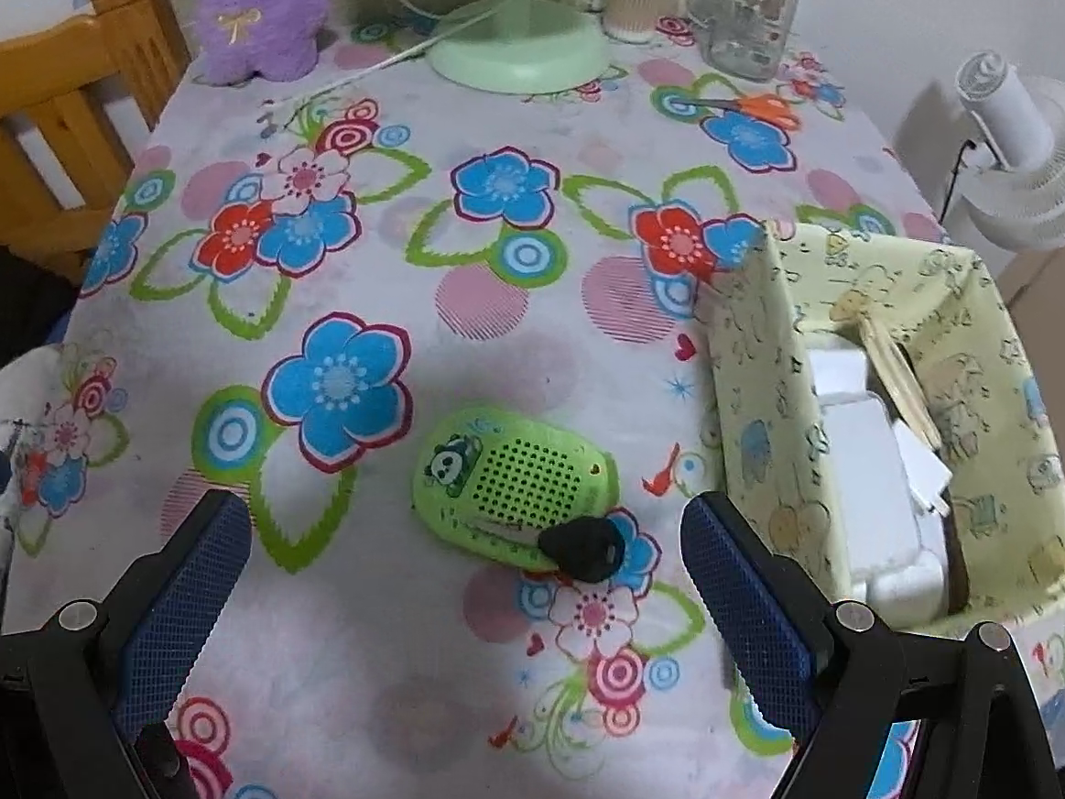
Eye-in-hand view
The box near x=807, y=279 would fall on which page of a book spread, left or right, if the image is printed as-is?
right
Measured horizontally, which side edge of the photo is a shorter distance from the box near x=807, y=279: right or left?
right
